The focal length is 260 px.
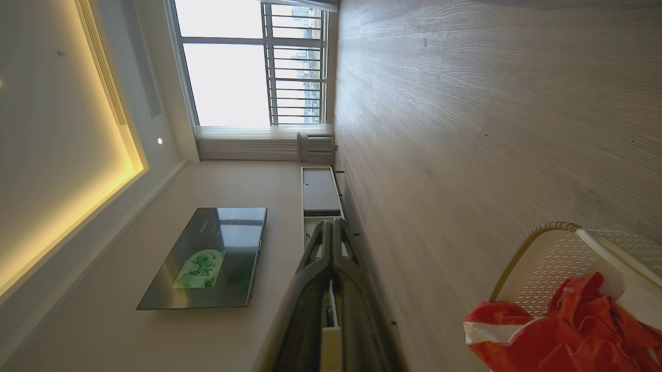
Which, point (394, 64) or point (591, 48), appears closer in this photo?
point (591, 48)

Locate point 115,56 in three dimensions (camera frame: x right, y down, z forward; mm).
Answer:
(-2426, -1474, 2821)

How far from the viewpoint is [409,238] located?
1.22m

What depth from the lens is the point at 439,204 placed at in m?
0.93

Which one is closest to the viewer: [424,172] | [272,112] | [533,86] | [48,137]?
[533,86]

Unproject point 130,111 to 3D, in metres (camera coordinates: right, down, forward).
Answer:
(-2.294, -0.858, 2.896)

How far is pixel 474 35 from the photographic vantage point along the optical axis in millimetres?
702

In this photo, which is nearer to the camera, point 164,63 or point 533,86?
point 533,86

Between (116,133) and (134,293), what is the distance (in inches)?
76.71

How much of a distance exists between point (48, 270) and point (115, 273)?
0.44 m

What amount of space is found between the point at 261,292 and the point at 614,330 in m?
1.93

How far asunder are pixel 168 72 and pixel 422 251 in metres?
3.91

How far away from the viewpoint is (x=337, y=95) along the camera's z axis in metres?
3.40

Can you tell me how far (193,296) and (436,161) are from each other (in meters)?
1.81

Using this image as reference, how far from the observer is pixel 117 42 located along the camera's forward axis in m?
2.86

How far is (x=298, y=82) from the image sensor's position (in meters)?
3.78

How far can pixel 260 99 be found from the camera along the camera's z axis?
12.825ft

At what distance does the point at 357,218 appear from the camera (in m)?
2.33

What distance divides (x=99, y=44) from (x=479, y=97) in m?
3.56

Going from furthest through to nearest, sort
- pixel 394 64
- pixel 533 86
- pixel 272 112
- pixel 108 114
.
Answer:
pixel 272 112 > pixel 108 114 > pixel 394 64 > pixel 533 86

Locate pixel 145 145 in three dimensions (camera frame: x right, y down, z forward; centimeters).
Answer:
(-235.1, -51.0, 323.7)

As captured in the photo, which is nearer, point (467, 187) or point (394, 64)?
point (467, 187)

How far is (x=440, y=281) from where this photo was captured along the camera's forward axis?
941 millimetres
